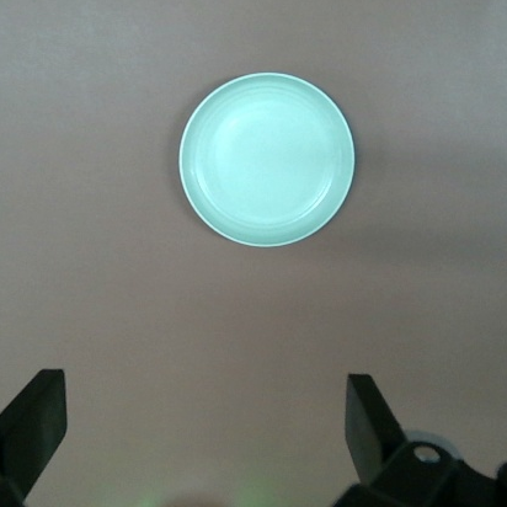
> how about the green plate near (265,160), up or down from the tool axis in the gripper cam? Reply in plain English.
In the wrist camera frame, the gripper points at the green plate near (265,160) by going up.
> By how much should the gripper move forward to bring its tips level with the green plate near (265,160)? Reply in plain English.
The forward distance from the fingertips along the gripper's pointing direction to the green plate near (265,160) is 0.410 m.
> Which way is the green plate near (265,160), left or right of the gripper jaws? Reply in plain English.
Relative to the gripper, the green plate near (265,160) is on the right.
